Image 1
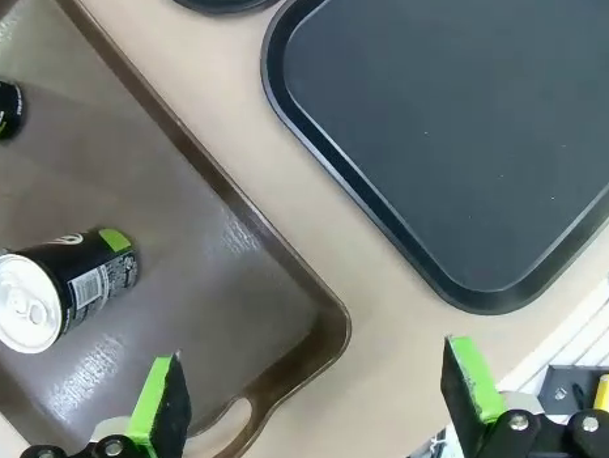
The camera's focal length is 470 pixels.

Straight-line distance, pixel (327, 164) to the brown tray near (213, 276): 10.9 cm.
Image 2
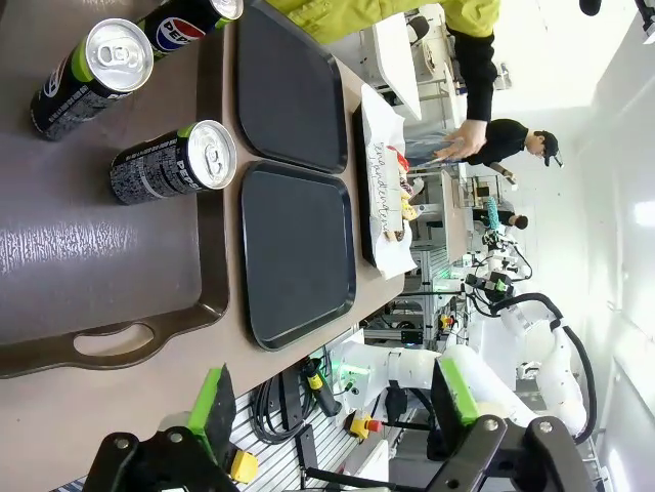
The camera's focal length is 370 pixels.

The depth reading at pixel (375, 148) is 80.3 cm.
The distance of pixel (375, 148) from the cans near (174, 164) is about 62.3 cm.
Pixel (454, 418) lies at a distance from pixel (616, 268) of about 388.1 cm.
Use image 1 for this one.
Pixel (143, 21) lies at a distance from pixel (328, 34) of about 13.3 cm.
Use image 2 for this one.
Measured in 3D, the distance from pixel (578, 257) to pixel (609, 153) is 137.6 cm.
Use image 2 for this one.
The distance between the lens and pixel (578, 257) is 367.3 cm.
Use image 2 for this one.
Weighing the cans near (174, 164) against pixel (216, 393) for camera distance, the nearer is pixel (216, 393).
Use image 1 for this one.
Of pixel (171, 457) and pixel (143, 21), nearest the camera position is pixel (171, 457).
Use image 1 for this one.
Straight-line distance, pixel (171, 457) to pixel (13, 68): 32.9 cm.
